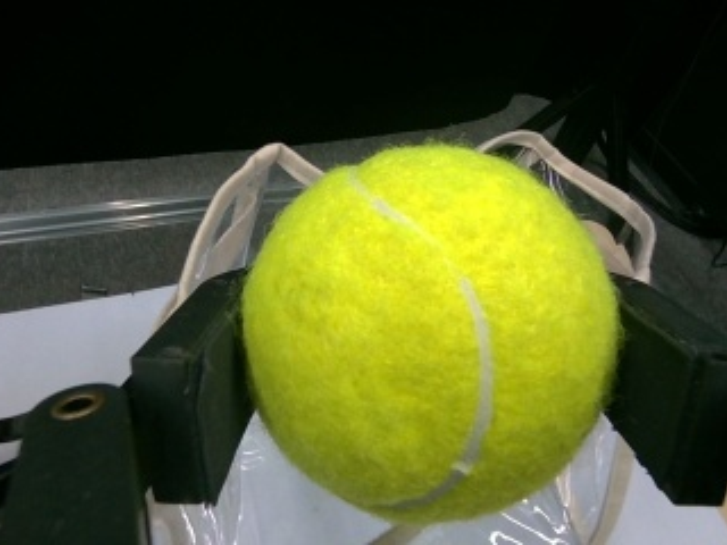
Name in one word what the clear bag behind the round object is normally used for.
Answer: Carrying
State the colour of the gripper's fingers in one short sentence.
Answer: The gripper's fingers are black.
Which has more distance from the camera: point column 394, row 94 or the tennis ball near column 428, row 330?
Answer: Point column 394, row 94
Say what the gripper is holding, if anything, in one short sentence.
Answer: The gripper is holding a tennis ball.
